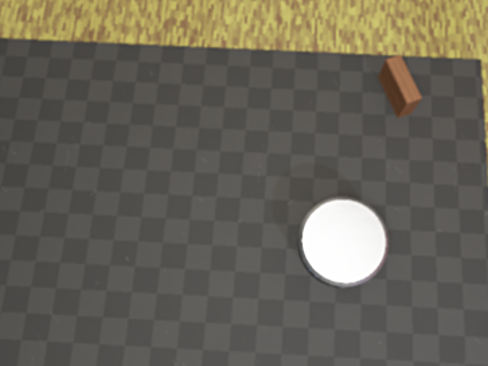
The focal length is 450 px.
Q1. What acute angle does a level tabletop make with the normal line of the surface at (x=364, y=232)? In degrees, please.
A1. 90 deg

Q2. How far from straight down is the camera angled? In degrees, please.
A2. 16 deg

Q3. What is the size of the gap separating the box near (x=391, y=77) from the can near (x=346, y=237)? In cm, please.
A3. 11.0 centimeters

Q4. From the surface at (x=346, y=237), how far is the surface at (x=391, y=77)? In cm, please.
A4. 17.5 centimeters

